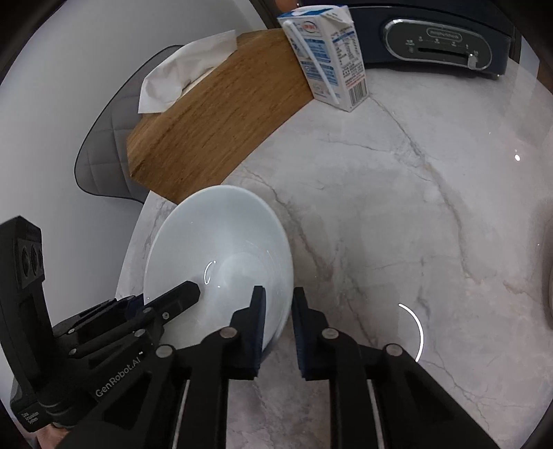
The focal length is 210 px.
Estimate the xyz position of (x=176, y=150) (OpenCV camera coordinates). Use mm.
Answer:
(-94, -82, 170)

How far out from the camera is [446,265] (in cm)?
10.8

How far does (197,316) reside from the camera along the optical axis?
0.471 feet

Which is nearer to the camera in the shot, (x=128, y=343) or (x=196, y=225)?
(x=128, y=343)

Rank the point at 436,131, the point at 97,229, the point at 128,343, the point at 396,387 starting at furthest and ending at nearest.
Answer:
the point at 97,229 > the point at 436,131 > the point at 128,343 > the point at 396,387

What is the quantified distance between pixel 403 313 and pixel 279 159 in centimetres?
16.8

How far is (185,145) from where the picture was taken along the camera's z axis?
17.2cm

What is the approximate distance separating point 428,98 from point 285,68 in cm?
15.4

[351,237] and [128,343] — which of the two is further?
[351,237]

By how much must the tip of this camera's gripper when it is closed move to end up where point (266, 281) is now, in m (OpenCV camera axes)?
(-0.008, -0.007, 0.009)

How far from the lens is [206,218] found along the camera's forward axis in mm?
141

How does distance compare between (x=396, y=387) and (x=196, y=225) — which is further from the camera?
(x=196, y=225)

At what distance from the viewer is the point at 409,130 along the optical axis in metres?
0.145

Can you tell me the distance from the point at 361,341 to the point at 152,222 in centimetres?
28.1

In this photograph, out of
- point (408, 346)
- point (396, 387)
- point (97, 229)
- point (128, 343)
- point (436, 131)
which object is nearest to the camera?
point (396, 387)

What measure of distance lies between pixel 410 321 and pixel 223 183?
212mm

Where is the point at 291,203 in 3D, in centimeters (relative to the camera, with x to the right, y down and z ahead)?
(1.2, -2.8, 17.3)

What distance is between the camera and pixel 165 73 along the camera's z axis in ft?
0.457

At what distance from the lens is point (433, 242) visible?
0.382 ft

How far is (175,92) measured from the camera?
15.8cm

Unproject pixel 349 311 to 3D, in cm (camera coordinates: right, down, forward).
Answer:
(4.9, 4.9, 12.9)

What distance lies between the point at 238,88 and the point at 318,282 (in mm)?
183

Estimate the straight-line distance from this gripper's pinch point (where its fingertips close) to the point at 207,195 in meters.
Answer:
0.079

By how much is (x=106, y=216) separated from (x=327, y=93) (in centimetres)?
72.2

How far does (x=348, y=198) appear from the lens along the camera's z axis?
0.503ft

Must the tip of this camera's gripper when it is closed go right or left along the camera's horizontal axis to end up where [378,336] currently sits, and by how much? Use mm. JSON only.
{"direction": "right", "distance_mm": 65}

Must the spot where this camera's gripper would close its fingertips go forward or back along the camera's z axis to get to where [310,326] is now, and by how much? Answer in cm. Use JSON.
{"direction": "back", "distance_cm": 4.6}
